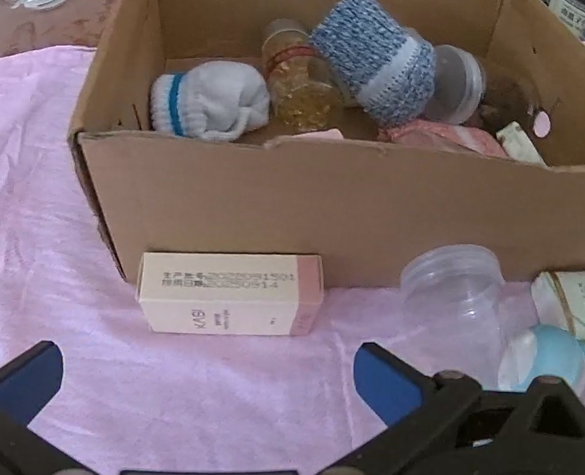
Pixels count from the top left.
How far would I have to move to get from the surface at <214, 303> to the surface at <479, 364> in a straight line in cm?
14.2
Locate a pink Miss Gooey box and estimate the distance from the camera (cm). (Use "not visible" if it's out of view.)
not visible
The cardboard box at <367, 207> — depth in cm? (Use "not visible" if it's out of view.)
17.6
